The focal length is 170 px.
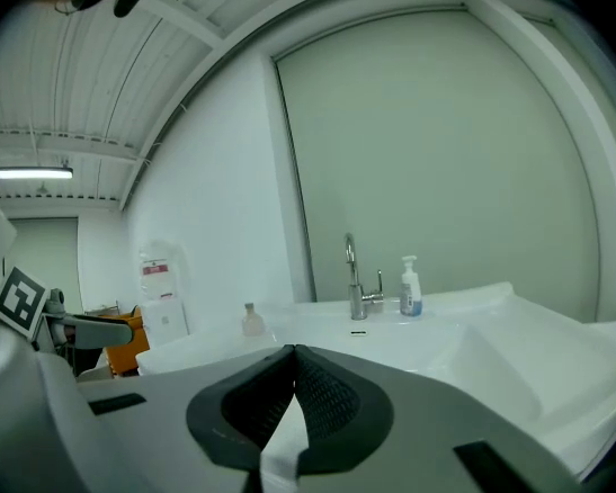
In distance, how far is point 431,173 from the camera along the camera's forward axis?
1.929 ft

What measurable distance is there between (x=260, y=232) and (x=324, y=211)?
306mm

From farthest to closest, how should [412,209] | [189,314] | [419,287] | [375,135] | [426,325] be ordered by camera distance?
[189,314] > [375,135] > [412,209] > [419,287] > [426,325]

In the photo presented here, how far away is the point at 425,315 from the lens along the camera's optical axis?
40.4 cm

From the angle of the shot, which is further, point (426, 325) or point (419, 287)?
point (419, 287)

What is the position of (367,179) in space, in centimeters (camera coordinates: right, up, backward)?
(25.8, 28.9, -70.1)

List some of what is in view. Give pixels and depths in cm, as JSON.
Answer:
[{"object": "bottle", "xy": [253, 320], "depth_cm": 51.1}]

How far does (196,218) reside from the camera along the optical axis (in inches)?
38.87

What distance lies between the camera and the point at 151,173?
1.610 m

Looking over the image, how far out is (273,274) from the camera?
2.293 ft

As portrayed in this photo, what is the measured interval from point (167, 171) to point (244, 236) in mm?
1406

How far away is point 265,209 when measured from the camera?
72.8cm

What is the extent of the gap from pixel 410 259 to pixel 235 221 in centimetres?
76.3

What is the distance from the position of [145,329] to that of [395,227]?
178.7 cm

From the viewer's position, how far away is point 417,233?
0.610 metres

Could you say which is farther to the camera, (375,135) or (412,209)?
(375,135)

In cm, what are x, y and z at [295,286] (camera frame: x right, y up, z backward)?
(-5.0, -16.4, -68.0)

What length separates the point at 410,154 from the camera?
2.050 feet
